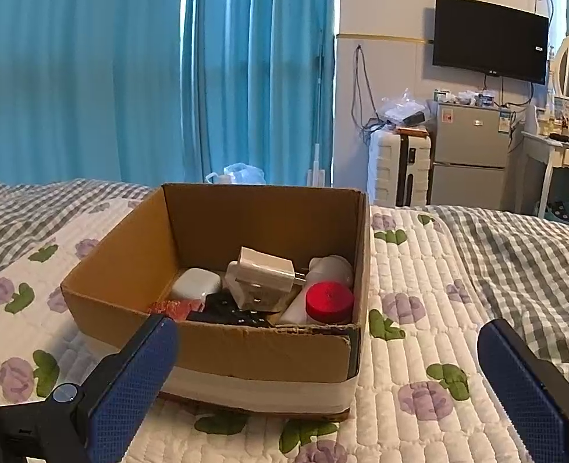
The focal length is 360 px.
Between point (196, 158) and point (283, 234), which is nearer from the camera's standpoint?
point (283, 234)

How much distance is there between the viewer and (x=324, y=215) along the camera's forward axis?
362 mm

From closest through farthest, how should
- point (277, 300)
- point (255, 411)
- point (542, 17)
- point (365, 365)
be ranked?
point (255, 411) < point (365, 365) < point (277, 300) < point (542, 17)

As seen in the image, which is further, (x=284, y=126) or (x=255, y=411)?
(x=284, y=126)

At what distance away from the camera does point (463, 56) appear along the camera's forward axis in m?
1.665

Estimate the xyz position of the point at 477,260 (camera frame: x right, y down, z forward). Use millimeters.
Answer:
(244, 39, 410)

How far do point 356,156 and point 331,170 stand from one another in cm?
18.1

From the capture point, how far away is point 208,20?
1.973 meters

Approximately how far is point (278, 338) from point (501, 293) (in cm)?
28.5

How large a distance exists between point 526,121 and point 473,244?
180.7 centimetres

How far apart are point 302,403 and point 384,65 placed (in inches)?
79.43

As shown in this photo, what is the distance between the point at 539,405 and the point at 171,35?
223.1cm

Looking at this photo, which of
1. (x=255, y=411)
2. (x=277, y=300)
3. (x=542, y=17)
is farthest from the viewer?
(x=542, y=17)

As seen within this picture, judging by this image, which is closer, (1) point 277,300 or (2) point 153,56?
(1) point 277,300

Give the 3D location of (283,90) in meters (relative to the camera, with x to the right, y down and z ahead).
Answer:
(-0.023, -0.858, 2.086)

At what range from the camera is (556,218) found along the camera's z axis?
154.6 centimetres

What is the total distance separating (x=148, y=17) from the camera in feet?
5.062

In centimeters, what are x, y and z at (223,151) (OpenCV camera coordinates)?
(-40.8, -51.5, 229.3)

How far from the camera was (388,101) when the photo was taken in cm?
192.0

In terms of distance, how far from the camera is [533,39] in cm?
149.7

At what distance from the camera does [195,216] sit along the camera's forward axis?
390 mm

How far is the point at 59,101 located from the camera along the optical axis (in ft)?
3.691

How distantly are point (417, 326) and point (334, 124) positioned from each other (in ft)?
6.193
